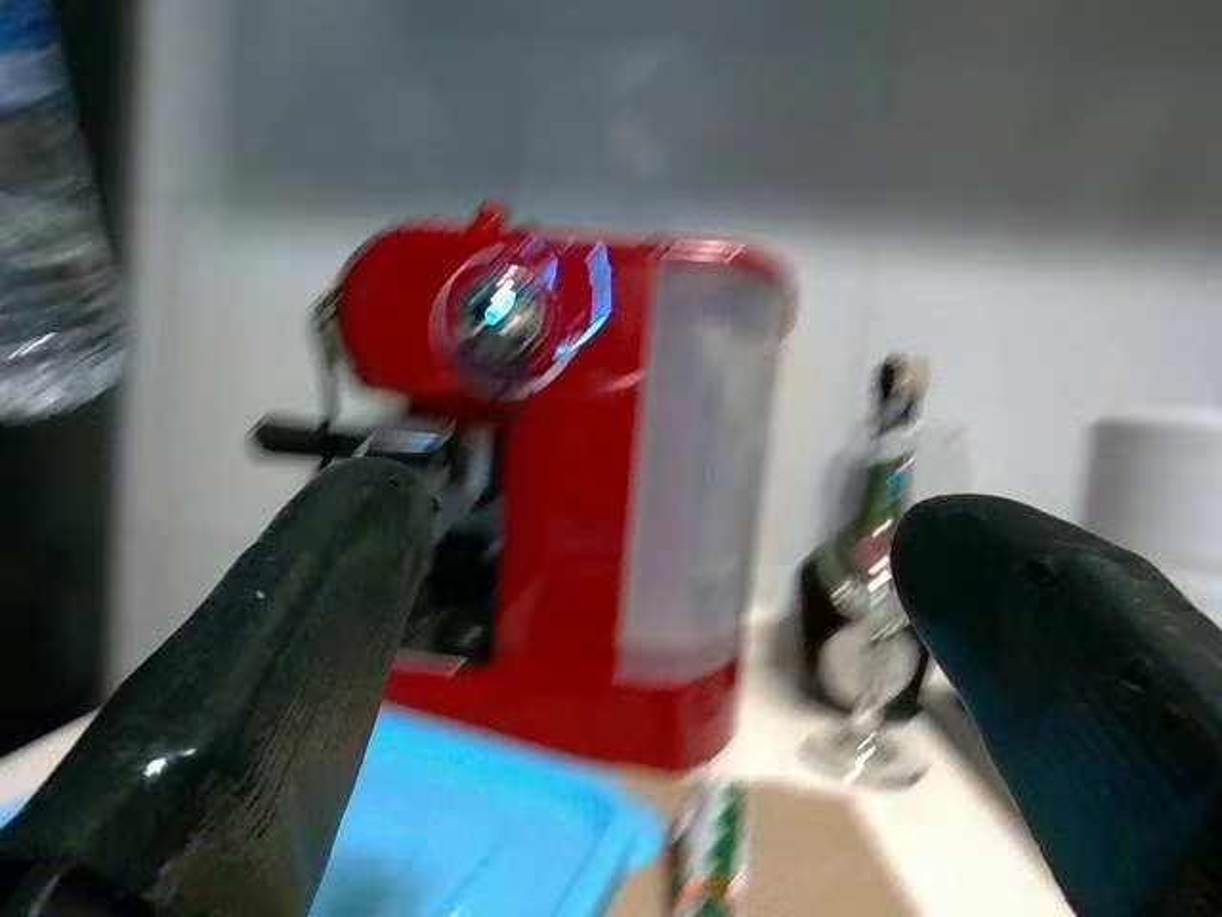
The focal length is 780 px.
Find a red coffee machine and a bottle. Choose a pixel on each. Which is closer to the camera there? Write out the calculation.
Red coffee machine: at (583, 377), depth ≈ 38.8 cm
Bottle: at (846, 574), depth ≈ 45.5 cm
Compare the depths: 38.8 < 45.5
Answer: red coffee machine
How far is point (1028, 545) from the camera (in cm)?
7.8
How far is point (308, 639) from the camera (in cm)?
6.4
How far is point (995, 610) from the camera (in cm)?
8.1
